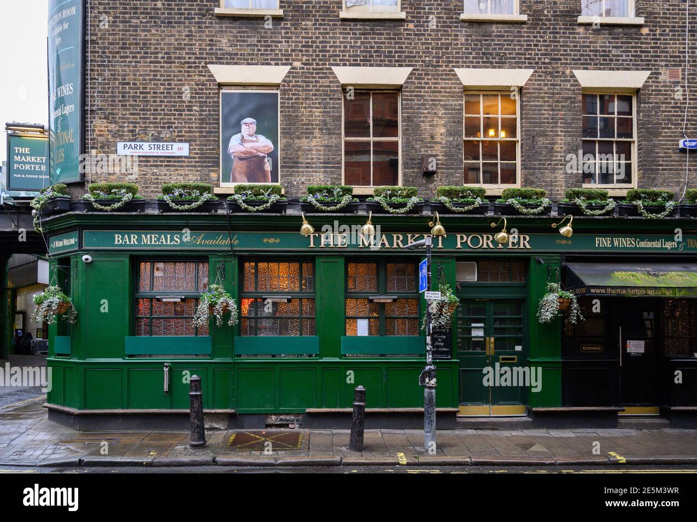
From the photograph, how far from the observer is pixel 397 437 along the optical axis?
1048cm

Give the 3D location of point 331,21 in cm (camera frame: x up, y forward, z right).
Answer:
(522, 1166, -37)

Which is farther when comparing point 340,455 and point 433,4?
point 433,4

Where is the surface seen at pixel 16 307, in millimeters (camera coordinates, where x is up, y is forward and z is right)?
(-2584, 30071, -18588)

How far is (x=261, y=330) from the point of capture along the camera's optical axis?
11.5 m

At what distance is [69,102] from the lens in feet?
38.5

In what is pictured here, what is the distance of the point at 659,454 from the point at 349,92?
928 centimetres

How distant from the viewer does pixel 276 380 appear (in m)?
11.2

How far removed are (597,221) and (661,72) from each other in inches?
150

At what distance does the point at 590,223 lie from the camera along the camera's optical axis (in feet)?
37.8

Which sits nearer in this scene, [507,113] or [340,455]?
[340,455]

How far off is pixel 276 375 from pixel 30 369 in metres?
14.4

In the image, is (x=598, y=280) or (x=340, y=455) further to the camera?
(x=598, y=280)

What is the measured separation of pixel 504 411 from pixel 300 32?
30.7ft

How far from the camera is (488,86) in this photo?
38.8ft

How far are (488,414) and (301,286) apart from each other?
492 centimetres

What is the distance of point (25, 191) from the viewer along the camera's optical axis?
1777cm

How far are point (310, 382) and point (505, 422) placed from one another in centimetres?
424

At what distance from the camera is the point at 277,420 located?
1119 centimetres

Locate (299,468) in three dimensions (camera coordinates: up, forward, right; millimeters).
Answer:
(-3365, 8676, -787)

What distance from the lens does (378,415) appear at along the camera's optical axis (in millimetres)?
11130
